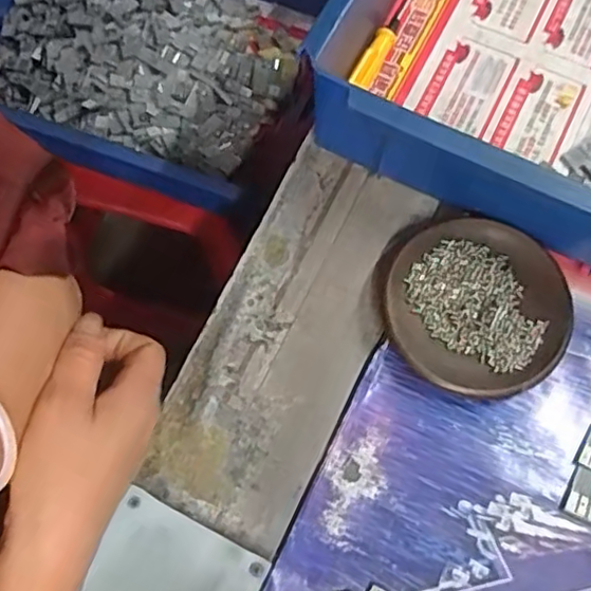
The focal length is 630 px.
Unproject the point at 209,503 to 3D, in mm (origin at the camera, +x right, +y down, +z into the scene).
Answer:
(-50, 122, 355)

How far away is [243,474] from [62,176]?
7.48 inches

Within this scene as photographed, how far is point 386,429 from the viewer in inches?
14.75

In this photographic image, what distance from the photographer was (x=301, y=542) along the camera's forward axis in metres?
0.345

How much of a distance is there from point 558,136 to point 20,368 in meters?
0.379

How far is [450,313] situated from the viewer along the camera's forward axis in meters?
0.398

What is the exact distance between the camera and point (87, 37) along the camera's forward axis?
2.174 ft

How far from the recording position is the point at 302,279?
0.413 m

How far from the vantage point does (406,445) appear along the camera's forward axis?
37.2 centimetres

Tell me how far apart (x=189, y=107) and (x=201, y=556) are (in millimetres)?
451

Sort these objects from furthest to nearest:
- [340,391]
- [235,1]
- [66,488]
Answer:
[235,1] → [340,391] → [66,488]

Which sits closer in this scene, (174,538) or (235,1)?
(174,538)

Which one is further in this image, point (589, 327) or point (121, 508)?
point (589, 327)

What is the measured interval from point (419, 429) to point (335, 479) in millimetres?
59

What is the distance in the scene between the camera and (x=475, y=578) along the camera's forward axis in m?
0.345

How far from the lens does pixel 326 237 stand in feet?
1.400

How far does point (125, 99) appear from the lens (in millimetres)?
639

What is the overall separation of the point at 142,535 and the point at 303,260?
198 millimetres

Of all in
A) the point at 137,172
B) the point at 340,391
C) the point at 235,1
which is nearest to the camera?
the point at 340,391

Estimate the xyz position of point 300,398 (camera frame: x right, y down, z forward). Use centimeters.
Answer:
(0.3, 6.3, 38.1)

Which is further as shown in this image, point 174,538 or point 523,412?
point 523,412

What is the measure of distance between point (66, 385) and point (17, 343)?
30 mm

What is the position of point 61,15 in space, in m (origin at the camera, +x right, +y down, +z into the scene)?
(-0.246, -0.290, 0.686)
